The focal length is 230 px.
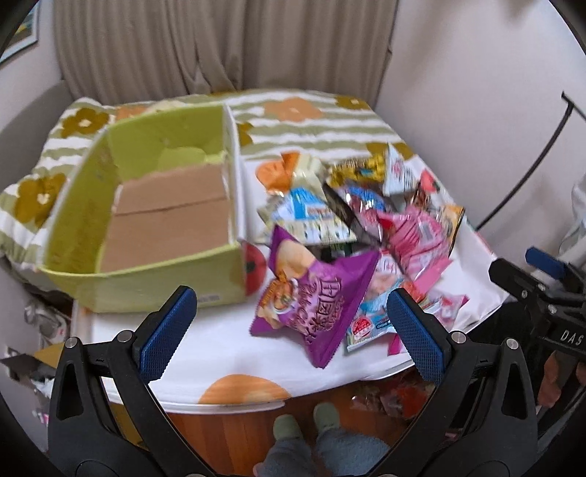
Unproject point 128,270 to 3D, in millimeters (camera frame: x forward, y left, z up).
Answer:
(145, 135, -36)

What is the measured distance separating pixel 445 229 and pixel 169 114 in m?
0.486

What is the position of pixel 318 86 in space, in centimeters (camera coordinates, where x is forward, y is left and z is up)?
(122.1, -15.7, 88.1)

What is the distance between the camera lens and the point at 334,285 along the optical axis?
0.180 m

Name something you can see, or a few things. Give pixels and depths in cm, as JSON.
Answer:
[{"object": "open green cardboard box", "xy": [154, 220], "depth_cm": 29.7}, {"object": "white table", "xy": [227, 360], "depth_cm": 20.3}, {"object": "purple chip bag", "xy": [315, 297], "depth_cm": 17.9}]

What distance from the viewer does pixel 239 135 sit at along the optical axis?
2.658 ft

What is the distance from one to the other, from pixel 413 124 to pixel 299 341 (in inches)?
46.44

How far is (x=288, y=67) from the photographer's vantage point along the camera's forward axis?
1077 millimetres

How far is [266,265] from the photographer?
282 mm

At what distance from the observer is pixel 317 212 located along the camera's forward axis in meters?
0.255

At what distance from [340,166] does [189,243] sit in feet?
0.892

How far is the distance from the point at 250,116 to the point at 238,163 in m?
0.839

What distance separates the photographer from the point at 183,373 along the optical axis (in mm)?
185

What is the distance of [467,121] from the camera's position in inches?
25.00

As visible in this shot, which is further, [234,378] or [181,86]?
[181,86]

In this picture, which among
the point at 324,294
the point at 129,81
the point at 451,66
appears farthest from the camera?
the point at 129,81

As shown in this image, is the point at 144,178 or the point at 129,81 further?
the point at 129,81

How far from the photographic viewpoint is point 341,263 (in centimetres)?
19.7
